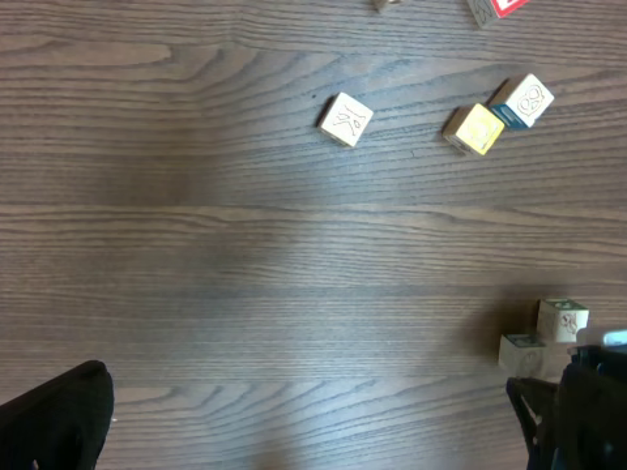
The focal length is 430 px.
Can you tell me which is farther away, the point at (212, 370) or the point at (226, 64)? the point at (212, 370)
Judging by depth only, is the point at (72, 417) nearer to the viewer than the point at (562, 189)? yep
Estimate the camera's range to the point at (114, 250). roughly 348 mm
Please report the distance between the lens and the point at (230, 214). roughly 350 mm
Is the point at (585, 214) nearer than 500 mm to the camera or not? yep
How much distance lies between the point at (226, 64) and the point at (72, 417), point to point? roughly 298 mm
